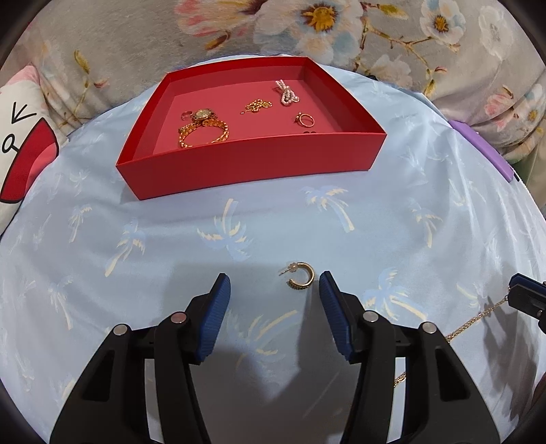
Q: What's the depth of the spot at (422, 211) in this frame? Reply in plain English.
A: About 17.0cm.
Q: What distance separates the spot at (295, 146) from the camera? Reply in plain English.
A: 15.9cm, roughly.
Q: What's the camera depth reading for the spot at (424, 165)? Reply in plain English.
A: Estimated at 22.3cm.
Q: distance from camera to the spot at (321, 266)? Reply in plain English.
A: 13.5cm from the camera.
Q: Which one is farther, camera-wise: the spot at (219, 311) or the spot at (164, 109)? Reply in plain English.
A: The spot at (164, 109) is deeper.
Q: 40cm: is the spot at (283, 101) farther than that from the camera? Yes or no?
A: No.
